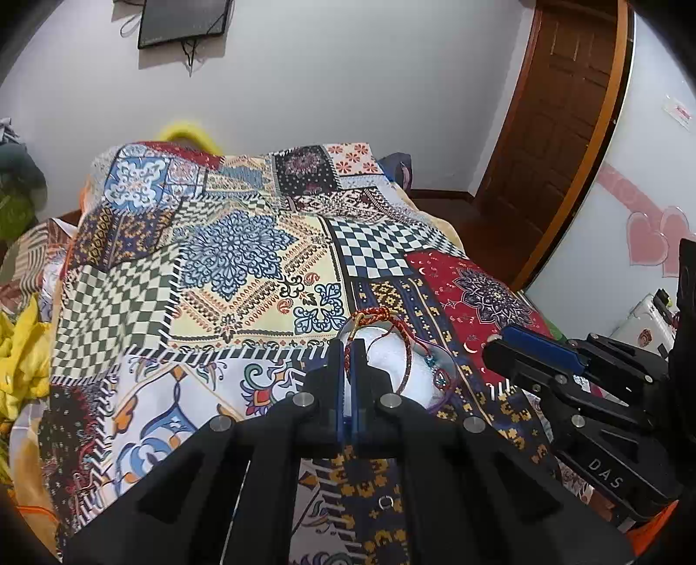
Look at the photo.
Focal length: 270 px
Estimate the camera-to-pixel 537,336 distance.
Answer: ~0.13 meters.
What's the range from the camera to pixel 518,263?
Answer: ~1.60 meters.
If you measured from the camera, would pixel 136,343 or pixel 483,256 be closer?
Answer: Pixel 136,343.
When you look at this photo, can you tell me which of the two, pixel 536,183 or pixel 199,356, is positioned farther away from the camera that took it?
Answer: Pixel 536,183.
